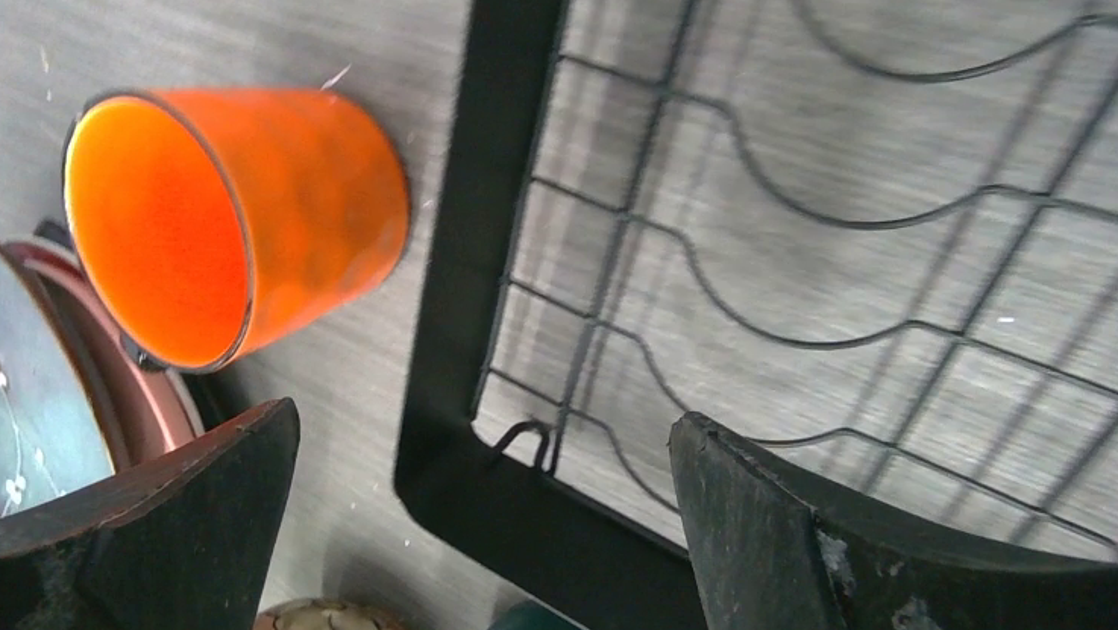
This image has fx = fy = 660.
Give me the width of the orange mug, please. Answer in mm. About 113 mm, judging by the image.
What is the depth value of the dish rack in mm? It's about 187 mm away.
